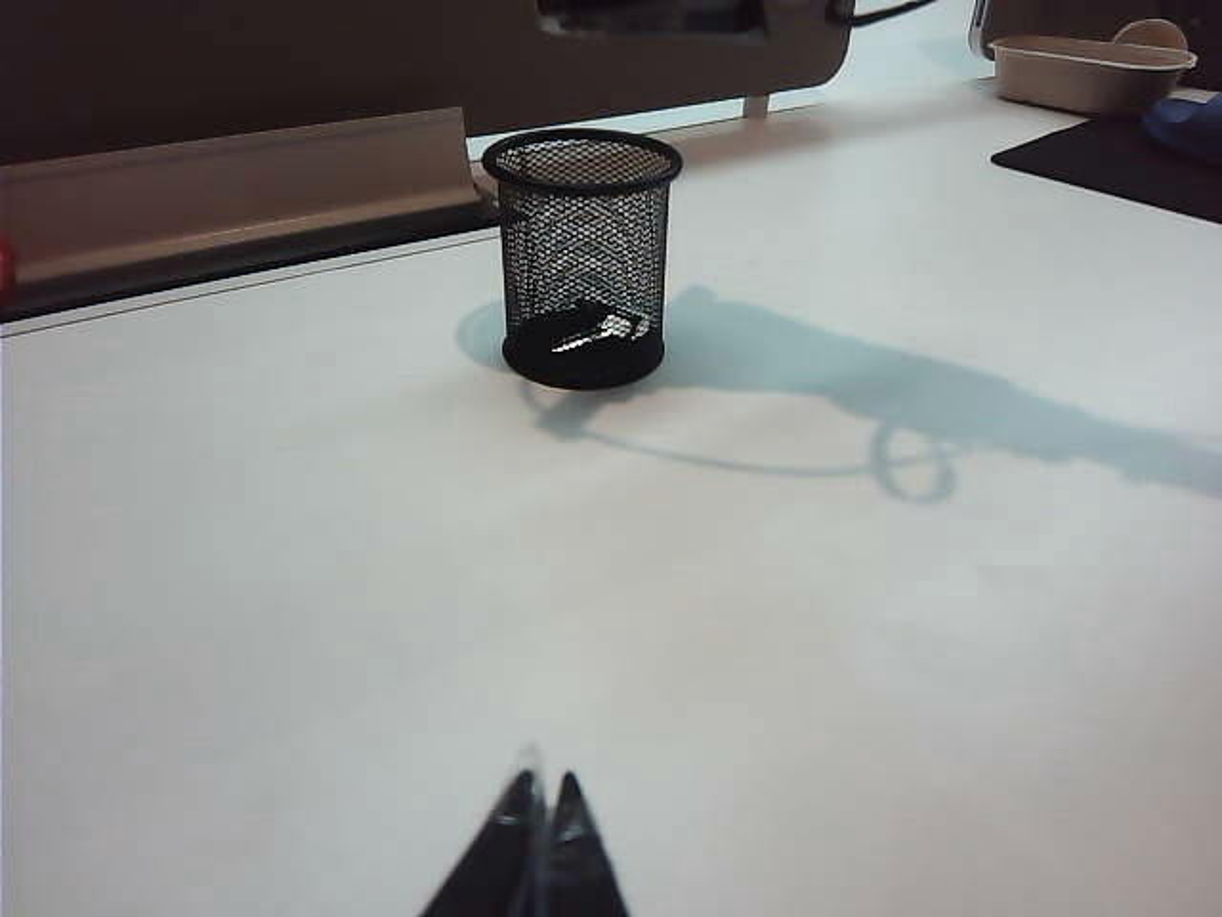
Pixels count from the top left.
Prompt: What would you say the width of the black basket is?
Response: 0.075 meters.

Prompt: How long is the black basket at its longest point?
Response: 0.124 meters.

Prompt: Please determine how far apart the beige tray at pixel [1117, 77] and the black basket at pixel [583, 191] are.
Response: 0.704 meters.

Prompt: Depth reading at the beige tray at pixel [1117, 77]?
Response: 0.817 meters.

